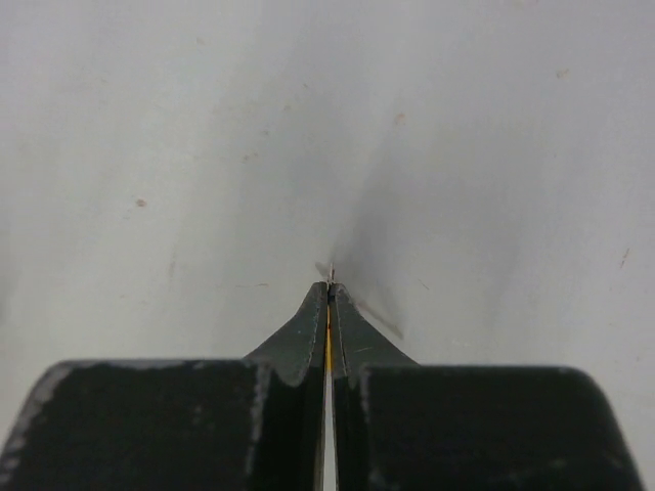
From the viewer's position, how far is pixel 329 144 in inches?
8.05

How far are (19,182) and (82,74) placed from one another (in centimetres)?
6.8

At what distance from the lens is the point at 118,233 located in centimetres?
20.7

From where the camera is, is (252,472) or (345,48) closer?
(252,472)

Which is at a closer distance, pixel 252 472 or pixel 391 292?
pixel 252 472

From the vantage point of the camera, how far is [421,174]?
0.654 feet

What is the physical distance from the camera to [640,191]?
0.623 feet

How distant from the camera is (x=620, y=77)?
19.6 cm

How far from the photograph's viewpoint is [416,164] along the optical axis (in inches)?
7.88

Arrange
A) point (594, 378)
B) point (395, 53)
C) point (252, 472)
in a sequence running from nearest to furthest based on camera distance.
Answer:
point (252, 472) < point (594, 378) < point (395, 53)

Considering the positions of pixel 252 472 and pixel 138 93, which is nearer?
pixel 252 472

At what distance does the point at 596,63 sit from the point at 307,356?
0.213 metres

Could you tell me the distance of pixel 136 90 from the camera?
213mm

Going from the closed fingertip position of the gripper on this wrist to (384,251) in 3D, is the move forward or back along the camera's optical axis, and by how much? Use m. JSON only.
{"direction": "forward", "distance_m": 0.047}

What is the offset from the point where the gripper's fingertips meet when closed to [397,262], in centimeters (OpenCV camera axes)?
(3.3, -1.0, 4.6)

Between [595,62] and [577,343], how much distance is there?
13.9cm

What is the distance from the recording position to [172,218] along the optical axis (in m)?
0.206

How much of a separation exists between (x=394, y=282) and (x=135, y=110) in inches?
6.44

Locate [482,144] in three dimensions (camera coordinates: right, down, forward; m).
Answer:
(0.075, -0.051, 0.198)

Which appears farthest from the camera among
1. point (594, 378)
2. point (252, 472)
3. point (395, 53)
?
point (395, 53)

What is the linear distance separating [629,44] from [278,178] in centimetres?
18.8

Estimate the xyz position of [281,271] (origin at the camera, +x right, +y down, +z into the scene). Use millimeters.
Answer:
(-25, 12, 200)

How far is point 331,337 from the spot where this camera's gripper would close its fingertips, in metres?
0.053

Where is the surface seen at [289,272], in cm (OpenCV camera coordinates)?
(-2.1, 1.2, 20.0)

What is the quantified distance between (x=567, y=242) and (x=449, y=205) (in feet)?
0.192

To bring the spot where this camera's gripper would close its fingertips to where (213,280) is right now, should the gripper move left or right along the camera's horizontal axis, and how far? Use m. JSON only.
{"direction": "left", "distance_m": 0.059}

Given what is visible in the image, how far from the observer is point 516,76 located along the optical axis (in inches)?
7.89
